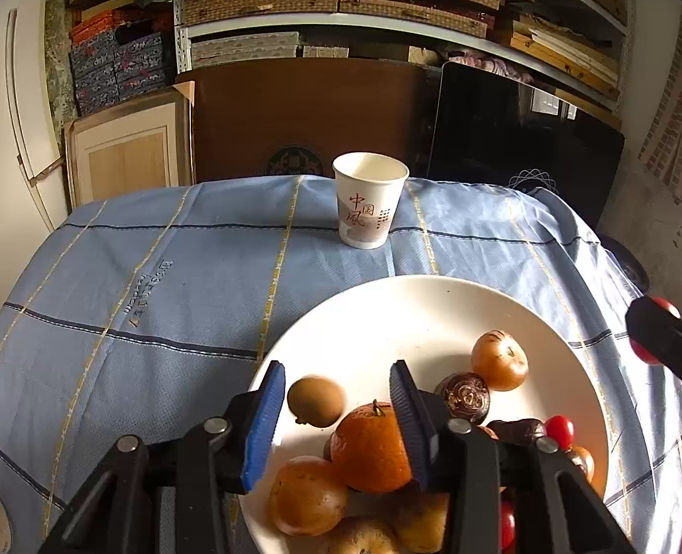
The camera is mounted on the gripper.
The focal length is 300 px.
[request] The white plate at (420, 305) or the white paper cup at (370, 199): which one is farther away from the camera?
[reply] The white paper cup is deeper.
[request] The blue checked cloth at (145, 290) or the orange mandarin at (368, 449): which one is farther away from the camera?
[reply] The blue checked cloth is deeper.
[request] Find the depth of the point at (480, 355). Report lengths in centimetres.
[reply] That's 18.9 centimetres.
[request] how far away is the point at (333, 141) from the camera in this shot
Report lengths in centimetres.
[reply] Maybe 103.0 centimetres.
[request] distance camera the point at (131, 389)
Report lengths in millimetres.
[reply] 181 millimetres, roughly.
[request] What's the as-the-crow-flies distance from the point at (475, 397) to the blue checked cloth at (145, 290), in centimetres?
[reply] About 30.0 centimetres, straight-line.
